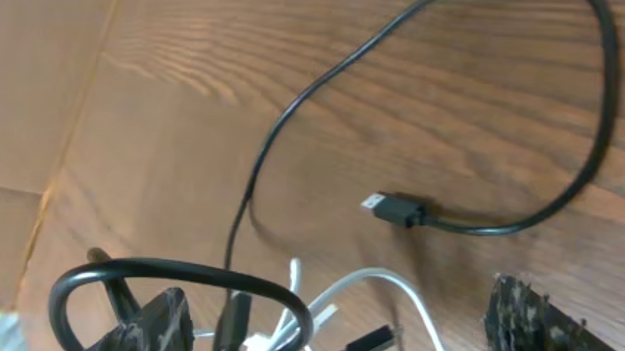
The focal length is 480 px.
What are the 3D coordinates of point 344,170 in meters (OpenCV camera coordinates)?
(0.021, -0.004, 0.310)

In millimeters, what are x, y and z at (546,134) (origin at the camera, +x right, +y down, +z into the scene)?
(107, -19, 215)

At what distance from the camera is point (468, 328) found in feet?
0.735

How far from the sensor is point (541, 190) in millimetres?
211

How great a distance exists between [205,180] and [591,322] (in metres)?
0.334

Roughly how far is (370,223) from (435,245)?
0.047 metres

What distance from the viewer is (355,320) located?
27.6cm

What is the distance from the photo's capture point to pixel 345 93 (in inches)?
12.80

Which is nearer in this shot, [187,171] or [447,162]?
[447,162]

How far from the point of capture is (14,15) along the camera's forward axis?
74.6 cm

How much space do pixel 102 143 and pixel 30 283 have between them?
1.009 feet

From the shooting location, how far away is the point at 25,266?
0.855m

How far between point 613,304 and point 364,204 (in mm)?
138

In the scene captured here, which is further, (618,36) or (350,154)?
(350,154)

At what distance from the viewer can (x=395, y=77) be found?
0.964ft

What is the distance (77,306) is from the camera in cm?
61.8

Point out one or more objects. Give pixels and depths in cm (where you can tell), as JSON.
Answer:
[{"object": "plug", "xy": [394, 208], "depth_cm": 26.0}, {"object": "white cord", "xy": [373, 272]}]

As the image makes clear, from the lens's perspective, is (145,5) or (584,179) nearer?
(584,179)
